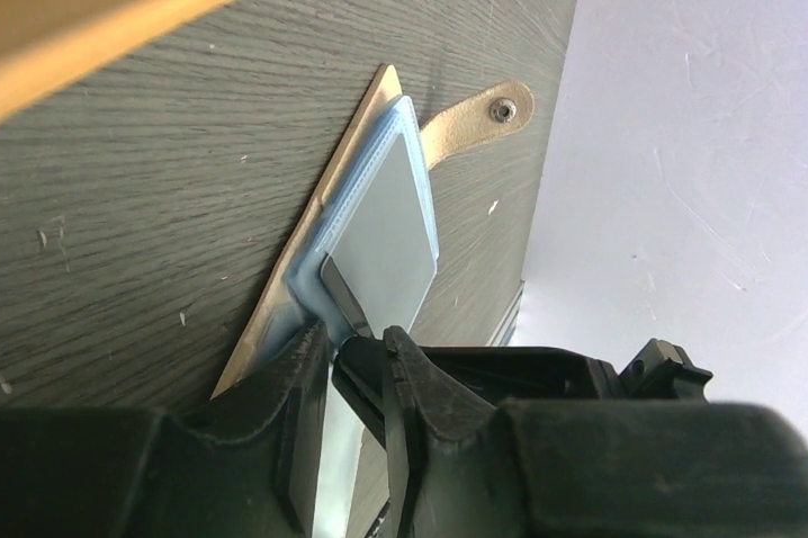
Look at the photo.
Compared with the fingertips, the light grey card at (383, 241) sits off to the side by 1.1 cm to the right.
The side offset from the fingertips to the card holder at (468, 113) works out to 4.9 cm to the right.
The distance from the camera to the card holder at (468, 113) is 20.5 cm.
